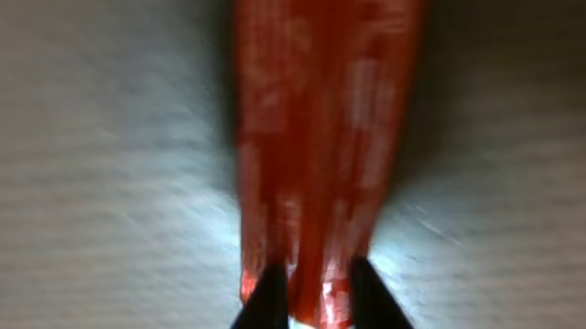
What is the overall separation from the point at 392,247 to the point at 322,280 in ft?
0.054

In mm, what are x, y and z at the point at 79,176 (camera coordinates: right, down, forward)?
(-45, 2, 102)

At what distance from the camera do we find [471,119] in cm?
8.8

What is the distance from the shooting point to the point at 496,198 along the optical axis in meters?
0.096

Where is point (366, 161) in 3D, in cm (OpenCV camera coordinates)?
(1.4, -0.1, 9.2)

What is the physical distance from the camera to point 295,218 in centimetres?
9.8

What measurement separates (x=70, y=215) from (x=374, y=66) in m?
0.073

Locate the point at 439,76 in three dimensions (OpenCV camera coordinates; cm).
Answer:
(2.7, -1.6, 8.5)

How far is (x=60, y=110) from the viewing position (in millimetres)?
95

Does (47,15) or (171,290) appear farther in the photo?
(171,290)

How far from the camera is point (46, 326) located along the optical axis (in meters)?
0.123

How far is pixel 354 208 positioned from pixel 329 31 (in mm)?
36

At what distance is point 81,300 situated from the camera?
11.8 cm

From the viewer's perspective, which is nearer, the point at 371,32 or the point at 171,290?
the point at 371,32

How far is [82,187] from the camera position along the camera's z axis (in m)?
0.103

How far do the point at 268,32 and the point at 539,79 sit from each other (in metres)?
0.050

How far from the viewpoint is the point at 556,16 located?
0.258 ft

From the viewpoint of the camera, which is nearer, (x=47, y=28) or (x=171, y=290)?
(x=47, y=28)

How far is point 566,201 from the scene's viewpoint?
94 mm

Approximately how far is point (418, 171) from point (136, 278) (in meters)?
0.069

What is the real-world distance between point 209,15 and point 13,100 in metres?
0.044
